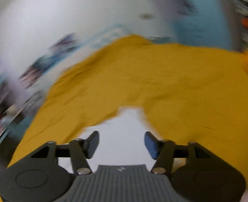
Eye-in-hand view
Nearer to camera: the yellow bedcover near x=174, y=83, or the spot at x=22, y=123?
Answer: yellow bedcover near x=174, y=83
How much greater is the camera distance to the spot at x=89, y=109 than to the spot at x=137, y=156 in cm? Number only.
Answer: 44.1
At what distance from the camera does the spot at x=182, y=101 appear in cm? Number only.
Answer: 36.9
